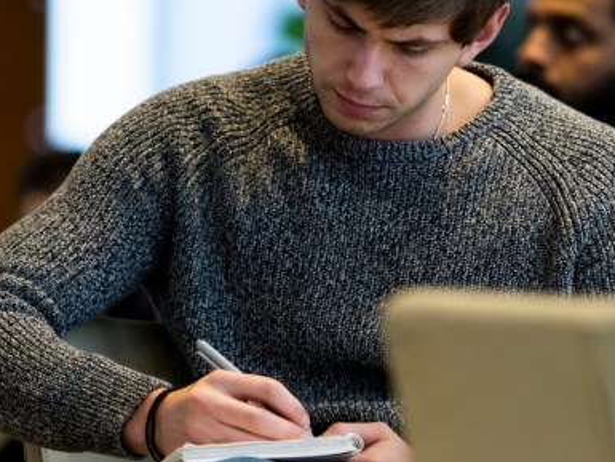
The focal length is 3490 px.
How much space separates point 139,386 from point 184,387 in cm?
10

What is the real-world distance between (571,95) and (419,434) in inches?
196

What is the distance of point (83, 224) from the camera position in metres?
4.42

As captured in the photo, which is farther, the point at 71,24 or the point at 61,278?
the point at 71,24

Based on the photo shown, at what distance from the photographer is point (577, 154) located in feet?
14.6

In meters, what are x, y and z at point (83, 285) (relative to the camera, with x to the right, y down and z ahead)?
(-0.28, 0.07, 4.38)

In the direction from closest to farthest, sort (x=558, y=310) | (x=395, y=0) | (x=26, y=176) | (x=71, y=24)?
(x=558, y=310), (x=395, y=0), (x=26, y=176), (x=71, y=24)

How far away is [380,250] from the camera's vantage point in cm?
445

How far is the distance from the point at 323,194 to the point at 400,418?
330 mm

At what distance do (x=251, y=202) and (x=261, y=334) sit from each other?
172 mm

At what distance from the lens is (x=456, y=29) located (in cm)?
418

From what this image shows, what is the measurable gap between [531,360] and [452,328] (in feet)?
0.23

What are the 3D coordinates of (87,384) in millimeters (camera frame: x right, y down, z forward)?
(-263, 183, 4174)

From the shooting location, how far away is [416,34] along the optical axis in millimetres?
4131

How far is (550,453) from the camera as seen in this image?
258 centimetres

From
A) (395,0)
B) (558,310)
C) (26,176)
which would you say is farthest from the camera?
(26,176)

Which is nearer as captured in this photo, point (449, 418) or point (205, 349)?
point (449, 418)

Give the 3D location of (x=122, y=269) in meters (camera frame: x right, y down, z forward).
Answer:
(-0.24, 0.05, 4.45)

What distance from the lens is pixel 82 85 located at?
12.8 metres

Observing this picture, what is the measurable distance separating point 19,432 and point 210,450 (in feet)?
1.83

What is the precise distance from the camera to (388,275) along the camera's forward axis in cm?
443

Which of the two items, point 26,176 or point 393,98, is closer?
point 393,98

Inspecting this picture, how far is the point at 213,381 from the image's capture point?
4.03 metres
